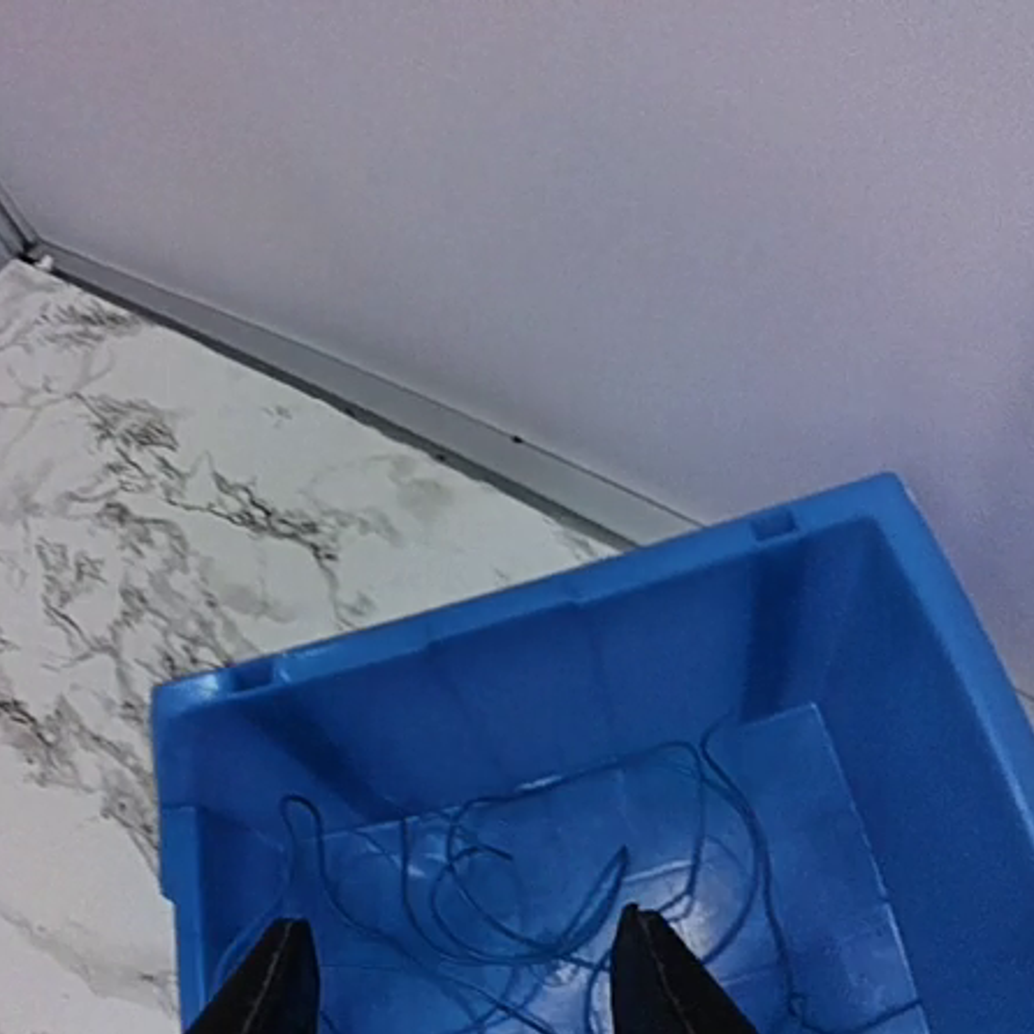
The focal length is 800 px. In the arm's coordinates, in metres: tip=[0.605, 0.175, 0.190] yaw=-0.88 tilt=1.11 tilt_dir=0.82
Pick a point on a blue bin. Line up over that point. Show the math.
Blue bin: at (525, 608)
Spot straight below the gripper: (595, 1016)
Error right in the picture ~ 0.002 m
Error up in the picture ~ 0.087 m
Picture right, in the arm's axes = (cos(yaw), sin(yaw)) = (cos(-0.88), sin(-0.88)) = (0.637, -0.771)
Picture up, in the arm's axes = (-sin(yaw), cos(yaw)) = (0.771, 0.637)
Move = error right * picture right + error up * picture up = 0.002 * (0.637, -0.771) + 0.087 * (0.771, 0.637) = (0.068, 0.054) m
Goal = tip + move = (0.605, 0.175) + (0.068, 0.054) = (0.673, 0.229) m
Distance to move = sqrt(0.068**2 + 0.054**2) = 0.087 m
Already lined up (within 0.02 m)? 0.087 >= 0.02, so no
